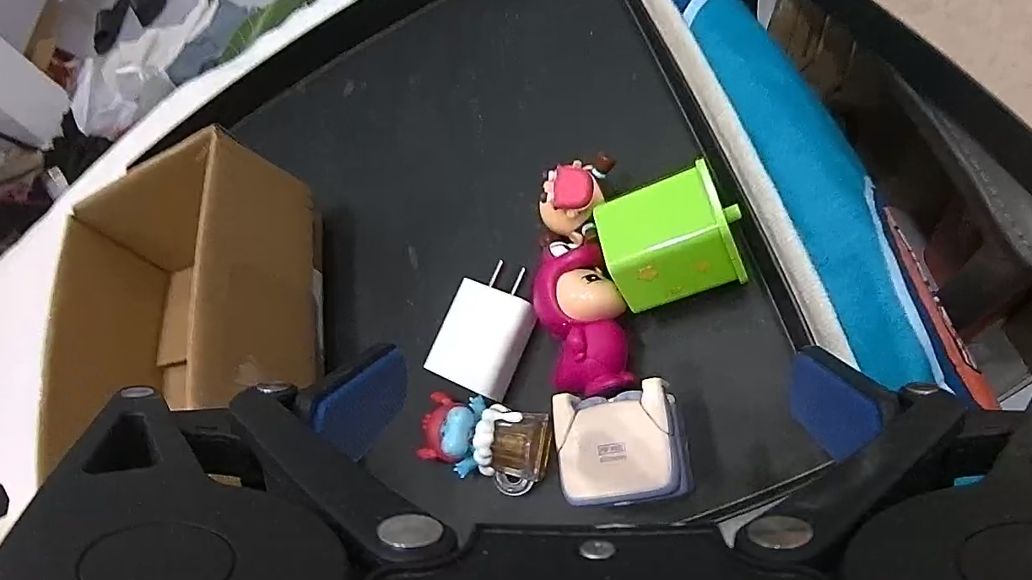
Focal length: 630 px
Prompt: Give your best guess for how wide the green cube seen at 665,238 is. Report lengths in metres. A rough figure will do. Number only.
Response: 0.06

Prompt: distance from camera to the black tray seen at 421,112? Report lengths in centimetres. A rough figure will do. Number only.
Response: 36

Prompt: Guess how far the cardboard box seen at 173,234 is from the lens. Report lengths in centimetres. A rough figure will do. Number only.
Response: 34

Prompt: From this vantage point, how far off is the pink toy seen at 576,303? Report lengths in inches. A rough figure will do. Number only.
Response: 10

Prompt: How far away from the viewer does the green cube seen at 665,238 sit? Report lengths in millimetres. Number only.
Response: 236

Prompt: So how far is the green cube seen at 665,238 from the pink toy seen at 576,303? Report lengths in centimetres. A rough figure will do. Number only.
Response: 5

